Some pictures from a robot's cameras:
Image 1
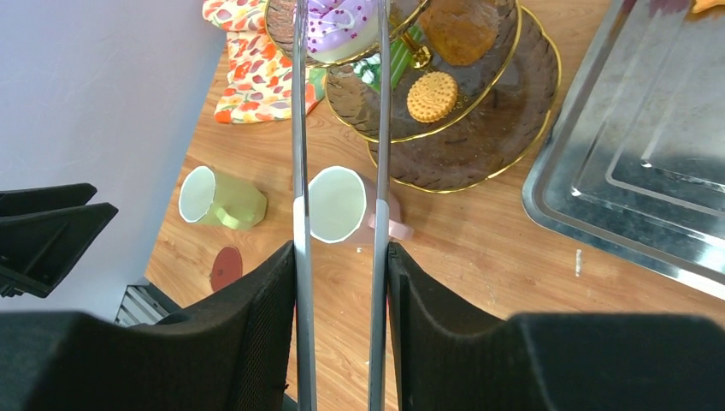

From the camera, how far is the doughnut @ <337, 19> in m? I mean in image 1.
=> 0.232 meters
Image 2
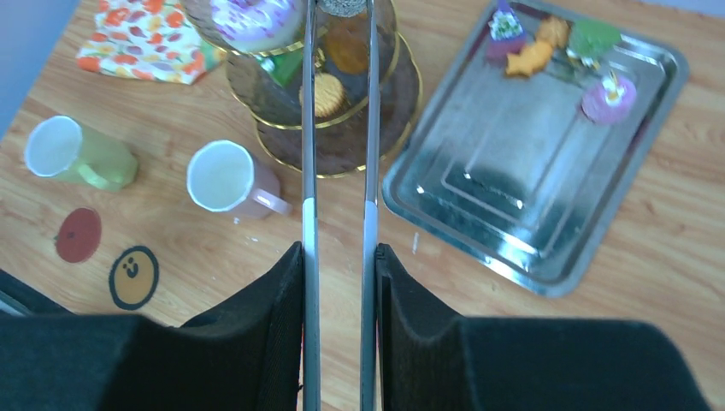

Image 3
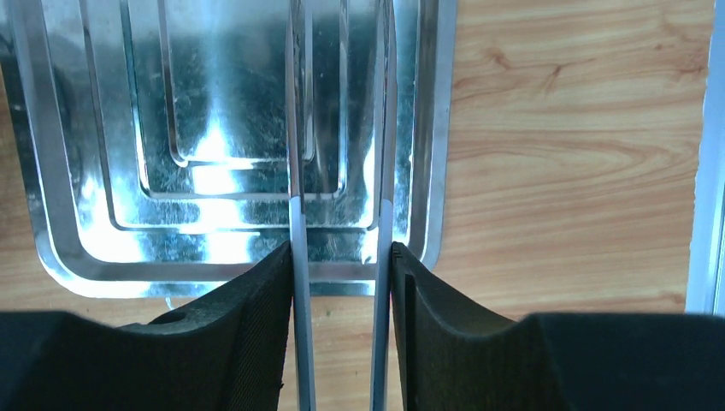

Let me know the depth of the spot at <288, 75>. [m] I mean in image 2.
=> 0.392 meters
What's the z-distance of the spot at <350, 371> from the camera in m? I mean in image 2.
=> 0.454 meters
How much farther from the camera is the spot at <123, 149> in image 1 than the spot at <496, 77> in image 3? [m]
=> 0.469 meters
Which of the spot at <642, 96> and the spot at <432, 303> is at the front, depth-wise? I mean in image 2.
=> The spot at <432, 303>
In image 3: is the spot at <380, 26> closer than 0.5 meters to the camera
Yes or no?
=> Yes
